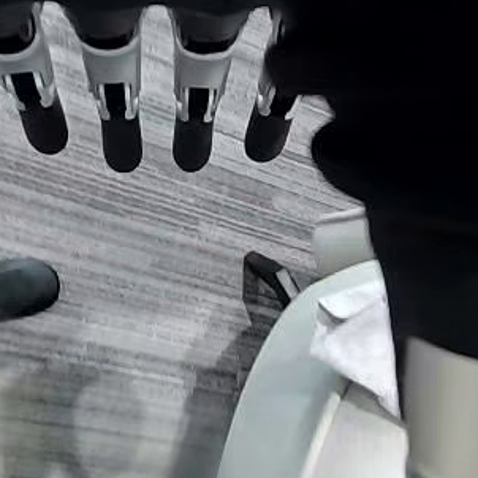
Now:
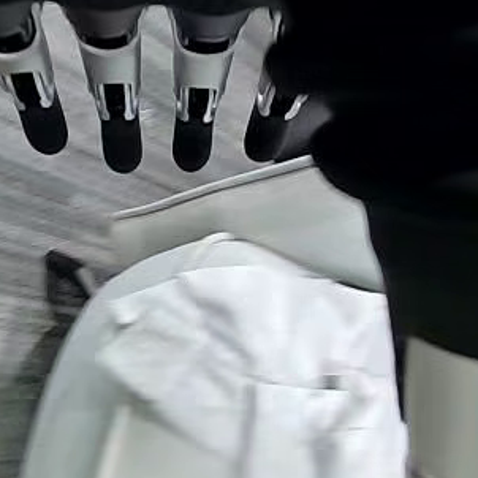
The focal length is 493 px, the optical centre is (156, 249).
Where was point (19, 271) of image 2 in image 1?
[220, 270]
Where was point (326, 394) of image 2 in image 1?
out of view
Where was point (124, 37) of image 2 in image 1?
on the gripper
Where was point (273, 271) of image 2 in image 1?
out of view
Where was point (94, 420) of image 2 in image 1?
[293, 422]
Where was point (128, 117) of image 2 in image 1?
on the gripper
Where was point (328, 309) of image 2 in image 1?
out of view
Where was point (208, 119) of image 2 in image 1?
on the gripper
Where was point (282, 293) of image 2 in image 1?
out of view
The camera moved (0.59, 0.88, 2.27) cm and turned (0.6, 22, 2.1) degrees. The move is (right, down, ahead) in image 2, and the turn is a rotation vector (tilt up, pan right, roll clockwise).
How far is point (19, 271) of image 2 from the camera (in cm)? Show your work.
In image 1: (220, 270)
Lens distortion: small
With the camera's turn undone = (220, 270) rotated by (-0.6, -22, -2.1) degrees = (28, 277)
Disparity in x = 28 − 19 = 9 px, too small to triangulate
Depth ≈ 59.1 cm
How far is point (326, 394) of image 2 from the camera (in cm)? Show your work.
In image 1: out of view, so can't triangulate
Depth ≈ 30.8 cm
